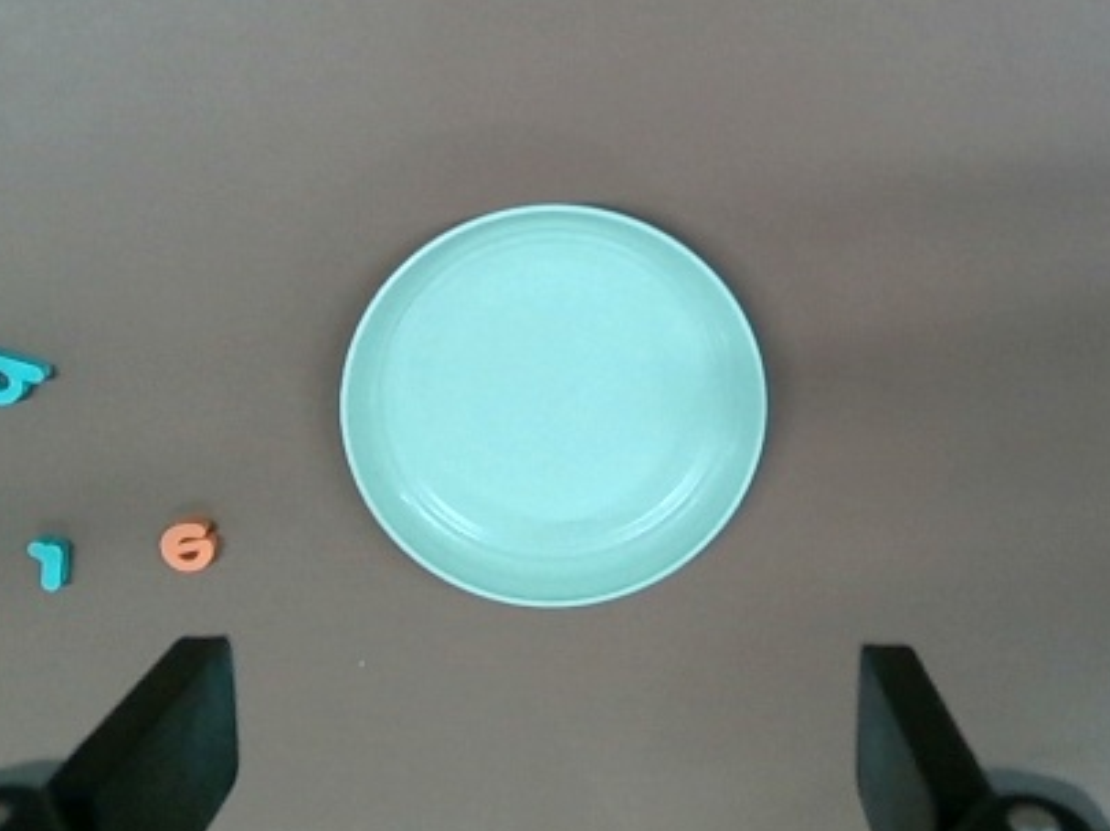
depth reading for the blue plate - 51.5 centimeters
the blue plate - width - 19.9 centimeters
